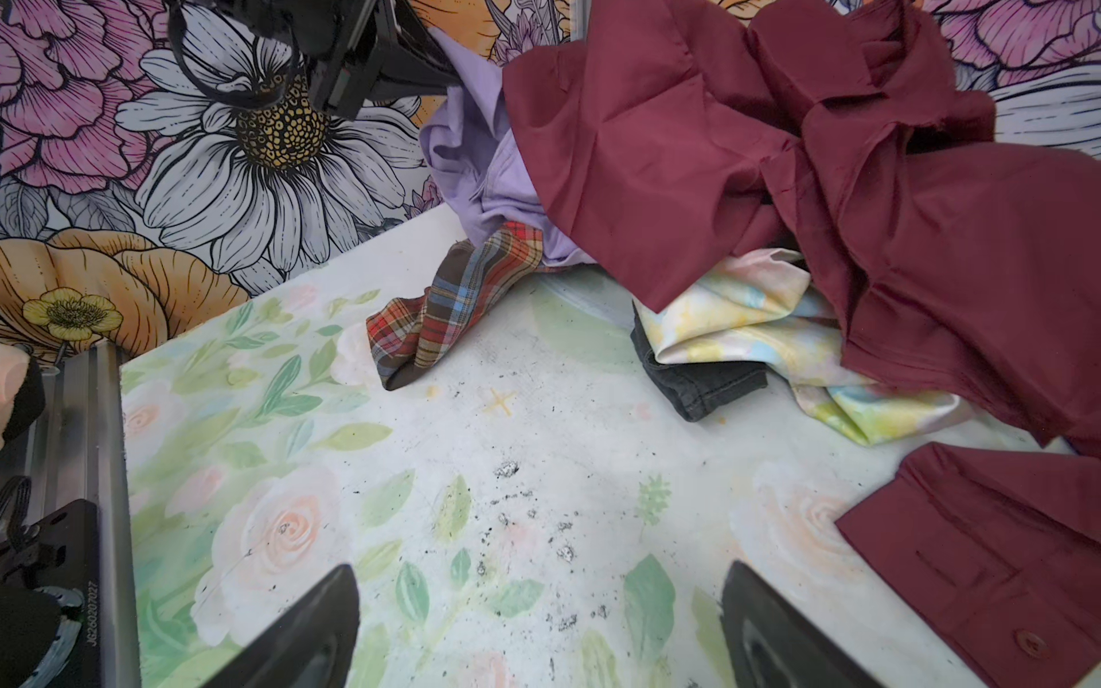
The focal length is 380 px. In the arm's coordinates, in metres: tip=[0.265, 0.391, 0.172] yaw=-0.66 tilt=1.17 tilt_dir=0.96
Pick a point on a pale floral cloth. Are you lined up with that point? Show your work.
Pale floral cloth: pixel (751, 313)
Where the gripper would land if lowered vertically: (567, 653)
Offset right in the picture ≈ 0.127 m
Offset up in the picture ≈ 0.152 m
Picture right, in the arm's axes = (cos(yaw), sin(yaw)) = (cos(-0.66), sin(-0.66)) = (0.790, -0.613)
Picture up, in the arm's axes = (-sin(yaw), cos(yaw)) = (0.613, 0.790)
Move = offset right × picture right + offset up × picture up = 0.127 × (0.790, -0.613) + 0.152 × (0.613, 0.790) = (0.194, 0.042) m
Target = tip + move = (0.265, 0.391) + (0.194, 0.042) = (0.459, 0.433) m
Length of the move = √(0.194² + 0.042²) = 0.198 m
Lined up (within 0.02 m)? 0.198 ≥ 0.02, so no
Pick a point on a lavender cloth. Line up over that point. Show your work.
Lavender cloth: pixel (468, 144)
Where the gripper would land if lowered vertically: (567, 653)
Offset right in the picture ≈ -0.063 m
Offset up in the picture ≈ 0.339 m
Picture right, in the arm's axes = (cos(yaw), sin(yaw)) = (cos(-0.66), sin(-0.66)) = (0.790, -0.613)
Picture up, in the arm's axes = (-sin(yaw), cos(yaw)) = (0.613, 0.790)
Move = offset right × picture right + offset up × picture up = -0.063 × (0.790, -0.613) + 0.339 × (0.613, 0.790) = (0.158, 0.306) m
Target = tip + move = (0.265, 0.391) + (0.158, 0.306) = (0.423, 0.697) m
Length of the move = √(0.158² + 0.306²) = 0.344 m
Lined up before moving (within 0.02 m)? 0.344 ≥ 0.02, so no
